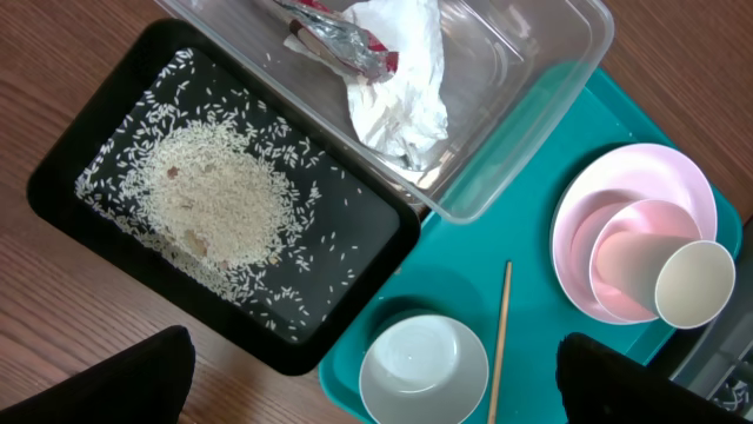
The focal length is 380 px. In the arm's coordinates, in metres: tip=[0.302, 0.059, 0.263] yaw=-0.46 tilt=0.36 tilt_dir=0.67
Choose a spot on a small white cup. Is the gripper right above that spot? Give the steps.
Small white cup: at (673, 271)
Going straight down, the gripper lands at: (330, 212)
Offset right in the image ≈ 0.278 m
Offset up in the image ≈ -0.039 m
Image right, in the arm's axes = (cos(yaw), sin(yaw)) = (cos(-0.46), sin(-0.46)) = (0.896, -0.444)
Image up, in the arm's axes = (-sin(yaw), cos(yaw)) = (0.444, 0.896)
Move = offset right × image right + offset up × image up = 0.278 × (0.896, -0.444) + (-0.039) × (0.444, 0.896) = (0.232, -0.158) m
New position = tip + move = (0.302, 0.059) + (0.232, -0.158) = (0.534, -0.099) m
Length of the move = √(0.232² + (-0.158)²) = 0.281 m
Lined up (within 0.02 m)? 0.281 ≥ 0.02, so no
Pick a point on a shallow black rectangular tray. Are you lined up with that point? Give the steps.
Shallow black rectangular tray: at (171, 35)
Going straight down, the gripper lands at: (330, 212)
Offset right in the image ≈ -0.132 m
Offset up in the image ≈ 0.149 m
Image right, in the arm's axes = (cos(yaw), sin(yaw)) = (cos(-0.46), sin(-0.46)) = (0.896, -0.444)
Image up, in the arm's axes = (-sin(yaw), cos(yaw)) = (0.444, 0.896)
Move = offset right × image right + offset up × image up = -0.132 × (0.896, -0.444) + 0.149 × (0.444, 0.896) = (-0.052, 0.192) m
New position = tip + move = (0.302, 0.059) + (-0.052, 0.192) = (0.250, 0.251) m
Length of the move = √((-0.052)² + 0.192²) = 0.199 m
Lined up (within 0.02 m)? 0.199 ≥ 0.02, so no
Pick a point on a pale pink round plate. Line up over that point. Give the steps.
Pale pink round plate: at (644, 171)
Going straight down, the gripper lands at: (330, 212)
Offset right in the image ≈ 0.318 m
Offset up in the image ≈ 0.041 m
Image right, in the arm's axes = (cos(yaw), sin(yaw)) = (cos(-0.46), sin(-0.46)) = (0.896, -0.444)
Image up, in the arm's axes = (-sin(yaw), cos(yaw)) = (0.444, 0.896)
Move = offset right × image right + offset up × image up = 0.318 × (0.896, -0.444) + 0.041 × (0.444, 0.896) = (0.303, -0.104) m
New position = tip + move = (0.302, 0.059) + (0.303, -0.104) = (0.605, -0.045) m
Length of the move = √(0.303² + (-0.104)²) = 0.320 m
Lined up before moving (within 0.02 m)? 0.320 ≥ 0.02, so no
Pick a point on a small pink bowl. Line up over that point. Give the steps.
Small pink bowl: at (654, 217)
Going straight down, the gripper lands at: (330, 212)
Offset right in the image ≈ 0.307 m
Offset up in the image ≈ -0.002 m
Image right, in the arm's axes = (cos(yaw), sin(yaw)) = (cos(-0.46), sin(-0.46)) = (0.896, -0.444)
Image up, in the arm's axes = (-sin(yaw), cos(yaw)) = (0.444, 0.896)
Move = offset right × image right + offset up × image up = 0.307 × (0.896, -0.444) + (-0.002) × (0.444, 0.896) = (0.274, -0.138) m
New position = tip + move = (0.302, 0.059) + (0.274, -0.138) = (0.576, -0.079) m
Length of the move = √(0.274² + (-0.138)²) = 0.307 m
Lined up before moving (within 0.02 m)? 0.307 ≥ 0.02, so no
